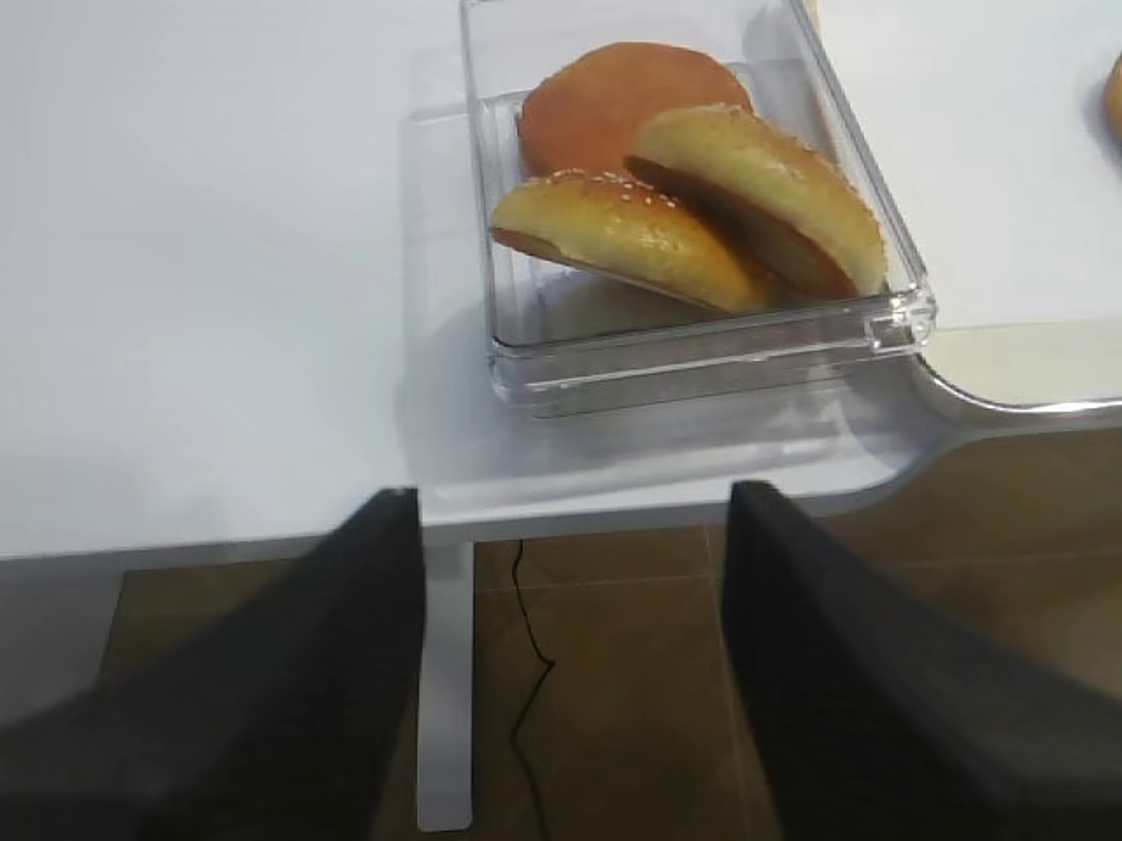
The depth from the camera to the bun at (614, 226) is 23.9 cm.
